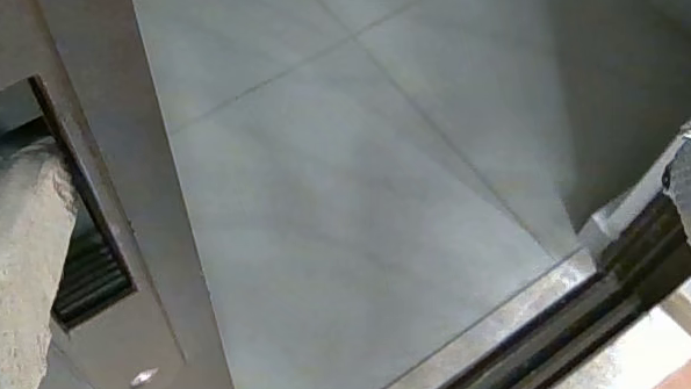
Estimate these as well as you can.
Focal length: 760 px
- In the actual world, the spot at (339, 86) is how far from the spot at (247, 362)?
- 0.60 m
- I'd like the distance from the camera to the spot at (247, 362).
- 1.27 m
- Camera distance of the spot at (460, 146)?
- 1.48 m
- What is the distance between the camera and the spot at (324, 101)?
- 1.52 m
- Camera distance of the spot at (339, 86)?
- 1.54 m
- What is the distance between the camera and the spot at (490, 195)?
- 1.44 m
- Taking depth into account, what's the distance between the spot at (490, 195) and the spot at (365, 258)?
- 0.27 m
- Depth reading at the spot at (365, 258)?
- 1.37 m
